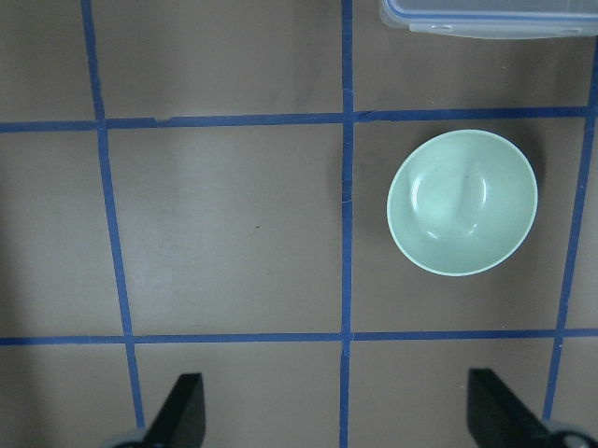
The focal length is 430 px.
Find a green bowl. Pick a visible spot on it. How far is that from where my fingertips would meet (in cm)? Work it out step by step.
Where the fingertips would meet: at (332, 380), depth ≈ 16.0 cm
Green bowl: at (462, 205), depth ≈ 44.5 cm
Forward = object depth − fingertip depth = 44.5 − 16.0 = 28.5 cm
Right of the fingertips ≈ 15.3 cm
Down from the fingertips ≈ -7.6 cm
Straight-line distance = √(forward² + right² + down²) = √(28.5² + 15.3² + (-7.6)²) = 33.2 cm
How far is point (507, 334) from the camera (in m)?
0.484
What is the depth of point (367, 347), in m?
0.491
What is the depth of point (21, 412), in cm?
52.3
